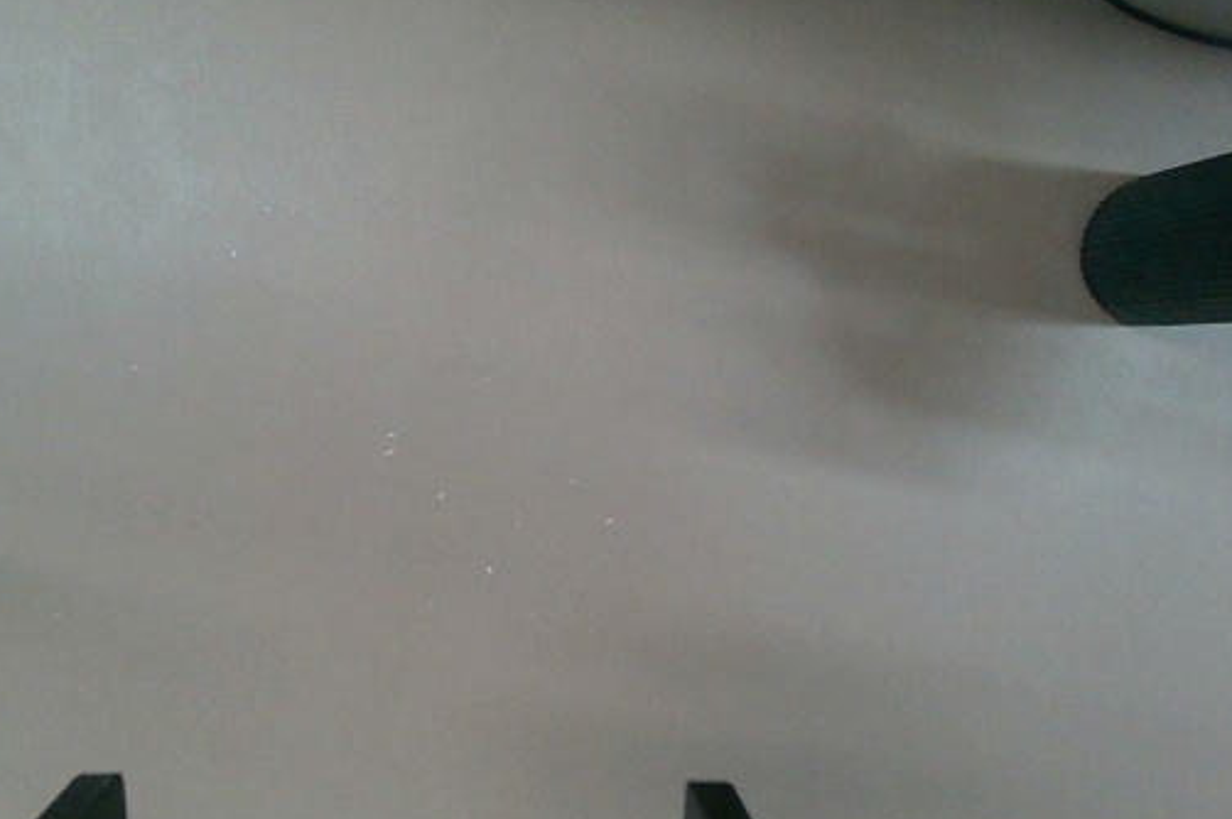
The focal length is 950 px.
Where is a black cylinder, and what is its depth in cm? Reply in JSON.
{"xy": [1171, 241], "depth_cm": 52.0}
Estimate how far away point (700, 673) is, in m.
0.631
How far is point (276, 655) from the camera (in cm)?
62.2
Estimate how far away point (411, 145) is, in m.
0.587
